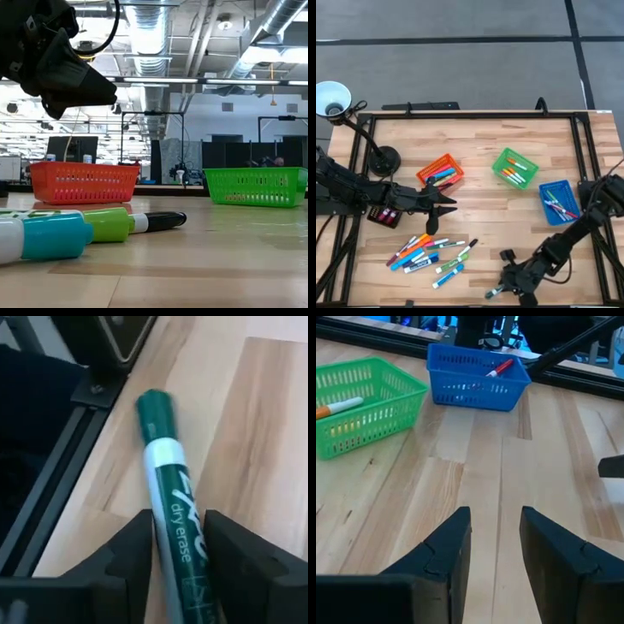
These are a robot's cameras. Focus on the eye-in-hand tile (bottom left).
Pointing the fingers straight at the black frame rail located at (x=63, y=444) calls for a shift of 5 centimeters left and 2 centimeters up.
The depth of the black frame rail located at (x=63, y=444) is 12 centimeters.
